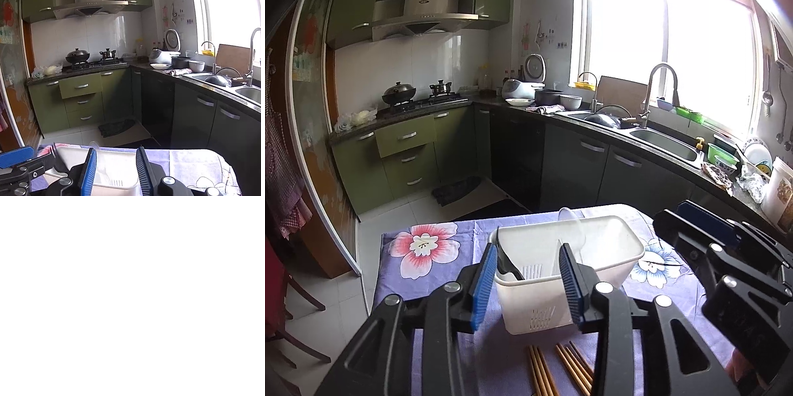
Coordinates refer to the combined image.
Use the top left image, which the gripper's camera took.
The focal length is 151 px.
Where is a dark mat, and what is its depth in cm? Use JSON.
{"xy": [118, 127], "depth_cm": 199.2}
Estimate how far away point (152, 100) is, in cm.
147.2
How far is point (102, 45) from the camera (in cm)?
214.0
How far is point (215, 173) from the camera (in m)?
0.318
